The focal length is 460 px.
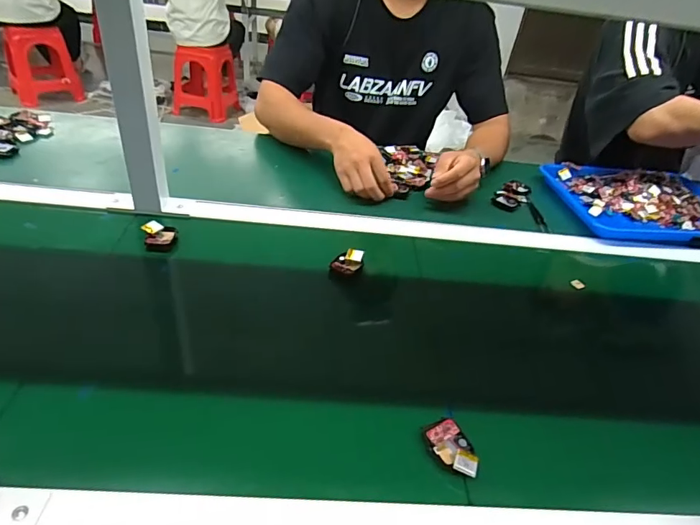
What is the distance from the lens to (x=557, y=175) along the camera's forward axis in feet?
2.986

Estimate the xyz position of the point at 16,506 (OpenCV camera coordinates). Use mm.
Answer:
(-247, 180, 340)

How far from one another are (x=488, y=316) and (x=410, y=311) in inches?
9.39

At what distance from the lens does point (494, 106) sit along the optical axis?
1.004m

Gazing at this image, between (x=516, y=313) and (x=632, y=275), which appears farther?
(x=516, y=313)

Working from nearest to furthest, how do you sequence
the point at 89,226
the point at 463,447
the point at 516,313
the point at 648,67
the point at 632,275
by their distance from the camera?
the point at 463,447, the point at 89,226, the point at 648,67, the point at 632,275, the point at 516,313

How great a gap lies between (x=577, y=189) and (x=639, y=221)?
122 millimetres

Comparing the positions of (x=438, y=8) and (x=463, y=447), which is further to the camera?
(x=438, y=8)

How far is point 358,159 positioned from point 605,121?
1.740ft

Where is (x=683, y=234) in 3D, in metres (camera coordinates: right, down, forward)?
(0.566, -0.048, 0.781)

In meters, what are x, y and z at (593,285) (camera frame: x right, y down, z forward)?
(0.685, 0.064, 1.294)

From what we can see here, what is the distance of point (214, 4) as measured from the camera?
7.688ft

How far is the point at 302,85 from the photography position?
0.957 metres

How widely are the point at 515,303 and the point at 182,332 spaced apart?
942 millimetres

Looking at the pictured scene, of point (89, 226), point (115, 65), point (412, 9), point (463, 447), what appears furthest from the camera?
point (412, 9)

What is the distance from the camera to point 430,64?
0.967m

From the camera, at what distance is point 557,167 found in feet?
3.019

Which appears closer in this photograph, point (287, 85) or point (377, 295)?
point (287, 85)

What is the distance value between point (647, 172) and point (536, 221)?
30.4 cm

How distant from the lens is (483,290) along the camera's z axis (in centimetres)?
136.8

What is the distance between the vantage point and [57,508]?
34.6 cm

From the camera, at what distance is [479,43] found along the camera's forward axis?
965 mm

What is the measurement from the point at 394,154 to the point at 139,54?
488mm
